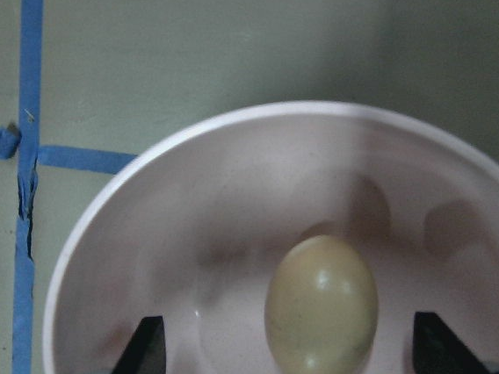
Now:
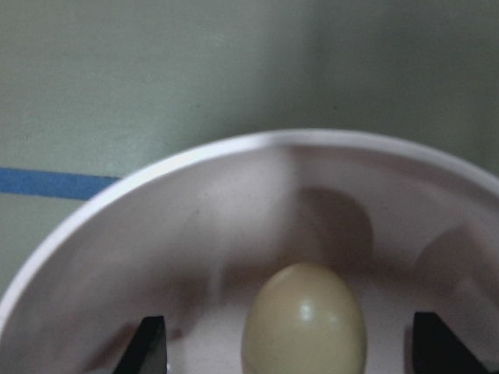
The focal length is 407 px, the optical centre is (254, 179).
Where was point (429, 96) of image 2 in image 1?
[442, 88]
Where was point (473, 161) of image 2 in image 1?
[483, 151]
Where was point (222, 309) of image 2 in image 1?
[244, 276]
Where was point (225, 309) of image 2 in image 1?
[247, 277]
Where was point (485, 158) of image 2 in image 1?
[495, 148]
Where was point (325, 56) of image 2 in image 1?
[344, 51]
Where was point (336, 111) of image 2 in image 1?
[353, 101]
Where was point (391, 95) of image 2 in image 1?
[405, 87]
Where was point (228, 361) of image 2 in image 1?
[248, 323]
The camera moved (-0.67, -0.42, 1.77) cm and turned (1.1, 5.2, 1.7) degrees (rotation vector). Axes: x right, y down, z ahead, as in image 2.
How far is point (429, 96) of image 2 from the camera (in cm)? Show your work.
Match in image 1: (442, 88)
Lens distortion: small
With the camera's turn undone = (442, 88) rotated by (-1.1, -5.2, -1.7) degrees = (396, 95)
Parallax in x = 396 - 429 = -33 px
Pixels from centre = 396 - 254 = 142 px
Depth = (focal length · move right - pixels from centre · move ahead) / parallax = (407 · (-0.67) - 142 · 1.77) / (-33) = (-272.69 - 251.34) / (-33) = -524.03 / (-33) = 15.9 cm
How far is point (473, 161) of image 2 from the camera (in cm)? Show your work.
Match in image 1: (483, 151)
Lens distortion: small
With the camera's turn undone = (483, 151) rotated by (-1.1, -5.2, -1.7) degrees = (436, 154)
Parallax in x = 436 - 473 = -37 px
Pixels from centre = 436 - 254 = 182 px
Depth = (focal length · move right - pixels from centre · move ahead) / parallax = (407 · (-0.67) - 182 · 1.77) / (-37) = (-272.69 - 322.14) / (-37) = -594.83 / (-37) = 16.1 cm
